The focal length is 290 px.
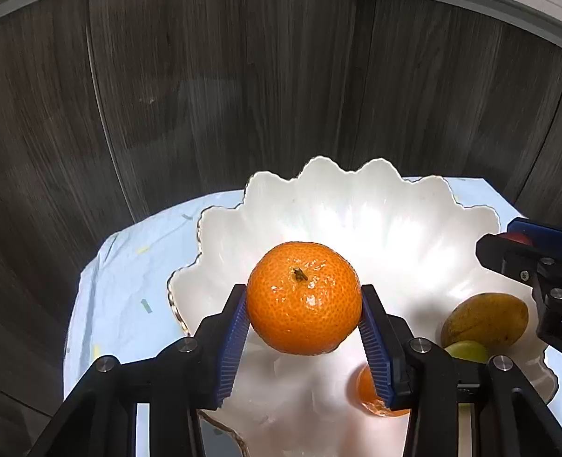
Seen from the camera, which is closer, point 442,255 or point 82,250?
point 442,255

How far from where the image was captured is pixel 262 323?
96mm

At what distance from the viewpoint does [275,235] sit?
0.24 meters

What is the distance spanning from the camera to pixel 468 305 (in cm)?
17.9

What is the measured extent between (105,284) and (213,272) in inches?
4.83

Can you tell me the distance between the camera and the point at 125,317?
0.672ft

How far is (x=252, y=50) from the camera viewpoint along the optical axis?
0.32 metres

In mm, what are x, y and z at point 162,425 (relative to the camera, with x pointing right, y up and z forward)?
(-27, -43, 48)

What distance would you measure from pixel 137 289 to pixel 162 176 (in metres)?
0.16

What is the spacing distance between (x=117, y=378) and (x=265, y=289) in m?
0.06

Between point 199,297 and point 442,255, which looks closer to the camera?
point 199,297

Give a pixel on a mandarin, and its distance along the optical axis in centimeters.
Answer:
(304, 296), 9.2 centimeters

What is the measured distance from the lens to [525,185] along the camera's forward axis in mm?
331

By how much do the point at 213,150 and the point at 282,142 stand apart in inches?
5.44

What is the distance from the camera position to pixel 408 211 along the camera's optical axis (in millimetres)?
258

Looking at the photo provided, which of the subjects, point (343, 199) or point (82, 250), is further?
point (82, 250)

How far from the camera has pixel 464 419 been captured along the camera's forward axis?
131mm

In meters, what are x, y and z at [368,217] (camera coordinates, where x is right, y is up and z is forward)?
(0.083, 0.010, 0.264)
